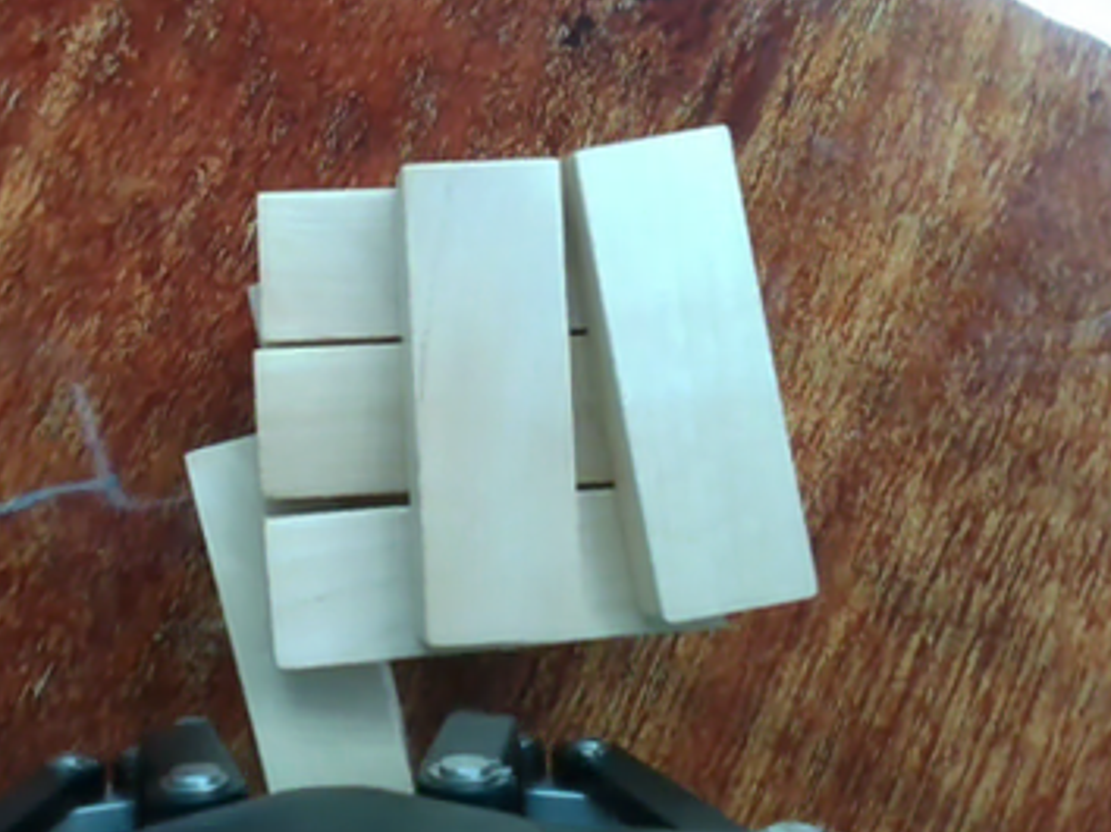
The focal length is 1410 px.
Longest visible extent of the matching pale wooden block at [710, 513], in centimetres? 7.4 centimetres
Is the breadth of the matching pale wooden block at [710, 513] smaller than 1 centimetre? (yes/no) no
please estimate depth for the matching pale wooden block at [710, 513]
(Unit: centimetres) 22.1 centimetres
